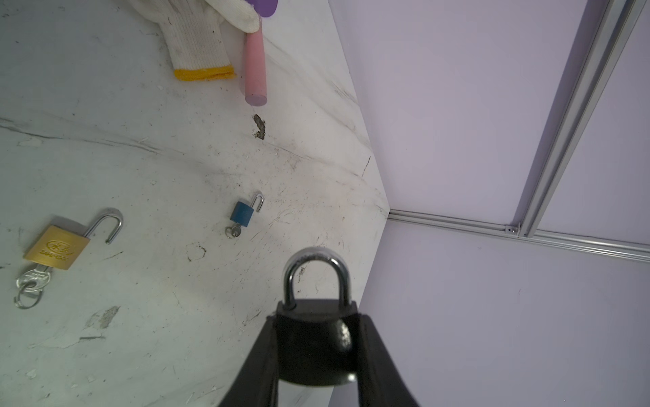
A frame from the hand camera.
### Before the grasp: does the black padlock @ column 317, row 325 fit within a 8 cm grip aperture? Reply YES or NO.
YES.

### distance camera the white glove @ column 188, row 20
Answer in centimeters. Leave out the unit.
22.2

